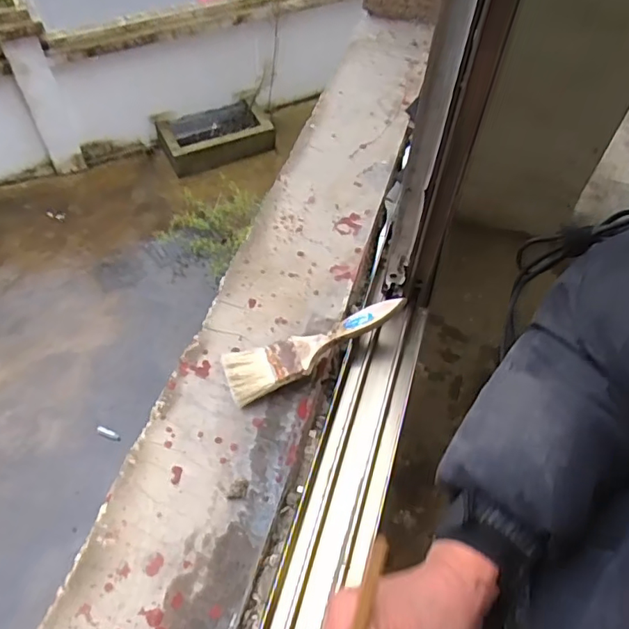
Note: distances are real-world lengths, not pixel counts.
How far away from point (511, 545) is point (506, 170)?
1.54m

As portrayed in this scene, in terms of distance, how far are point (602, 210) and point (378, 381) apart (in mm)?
1768

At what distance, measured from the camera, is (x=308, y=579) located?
42.6cm

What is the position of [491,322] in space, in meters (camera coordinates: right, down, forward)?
(0.519, 0.026, 1.590)

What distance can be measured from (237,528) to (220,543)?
1.8 centimetres

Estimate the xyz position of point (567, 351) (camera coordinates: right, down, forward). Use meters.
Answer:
(0.174, 0.026, 0.373)

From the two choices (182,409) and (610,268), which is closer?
(610,268)

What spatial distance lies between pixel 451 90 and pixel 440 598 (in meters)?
0.35

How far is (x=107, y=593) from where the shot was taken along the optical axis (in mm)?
413

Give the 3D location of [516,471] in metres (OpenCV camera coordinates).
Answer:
(0.128, 0.100, 0.337)

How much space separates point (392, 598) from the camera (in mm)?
312

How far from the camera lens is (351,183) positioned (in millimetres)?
714

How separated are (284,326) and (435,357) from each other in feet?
3.23

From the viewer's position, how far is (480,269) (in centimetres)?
168.1

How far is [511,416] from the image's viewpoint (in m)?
0.36

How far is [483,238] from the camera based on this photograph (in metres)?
1.77

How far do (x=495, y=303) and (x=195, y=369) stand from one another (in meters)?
1.27

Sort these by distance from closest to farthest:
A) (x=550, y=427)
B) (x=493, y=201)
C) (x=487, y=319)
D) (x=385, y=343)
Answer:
(x=550, y=427)
(x=385, y=343)
(x=487, y=319)
(x=493, y=201)

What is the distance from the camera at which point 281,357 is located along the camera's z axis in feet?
1.71

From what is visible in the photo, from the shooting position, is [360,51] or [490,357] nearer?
[360,51]

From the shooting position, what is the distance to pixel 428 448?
4.397 ft

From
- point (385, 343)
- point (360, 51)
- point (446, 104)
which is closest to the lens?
point (446, 104)
